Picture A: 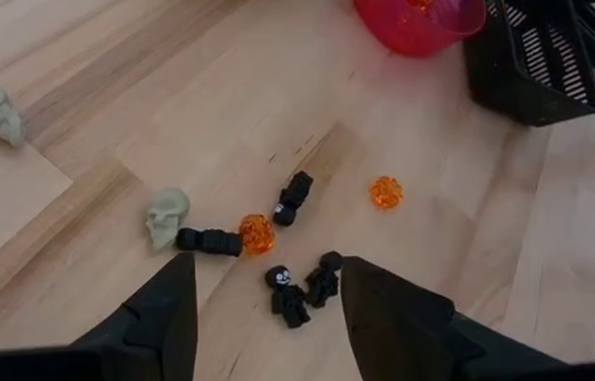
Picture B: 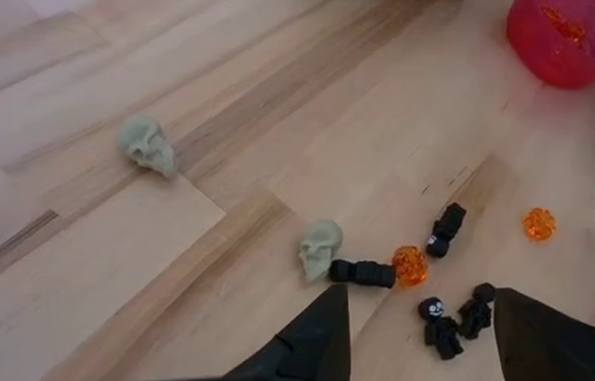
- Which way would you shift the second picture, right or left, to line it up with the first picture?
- left
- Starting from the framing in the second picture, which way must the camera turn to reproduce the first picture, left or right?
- right
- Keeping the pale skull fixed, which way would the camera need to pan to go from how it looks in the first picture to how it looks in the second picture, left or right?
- left
